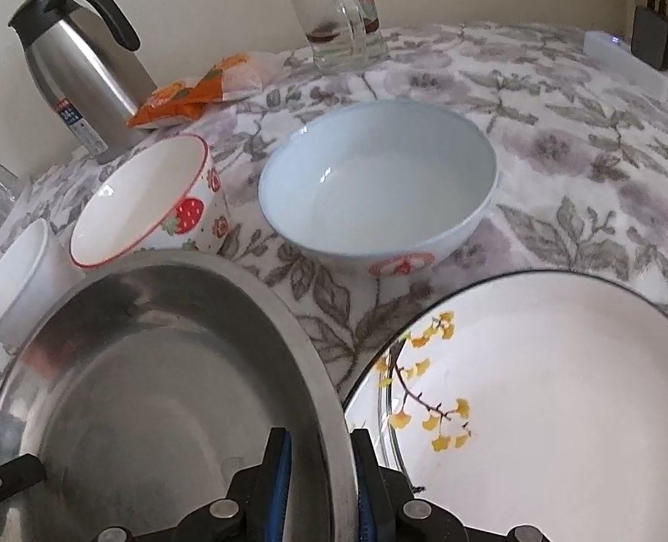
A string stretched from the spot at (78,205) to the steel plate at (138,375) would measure 325 mm.
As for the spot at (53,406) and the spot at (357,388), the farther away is the spot at (53,406).
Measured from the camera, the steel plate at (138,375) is 159 mm away.
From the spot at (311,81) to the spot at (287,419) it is 341 mm.
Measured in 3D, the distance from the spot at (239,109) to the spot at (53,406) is 321 mm.
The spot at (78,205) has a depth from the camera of 365 mm.
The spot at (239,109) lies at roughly 353 mm from the camera.
